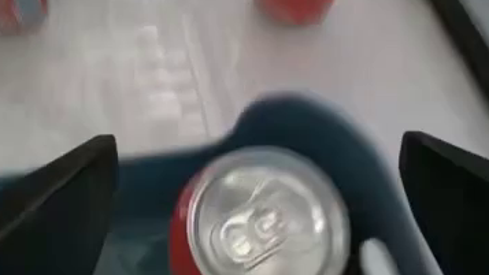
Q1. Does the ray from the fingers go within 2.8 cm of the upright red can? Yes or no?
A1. no

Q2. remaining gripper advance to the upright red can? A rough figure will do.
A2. About 3 cm, forward only.

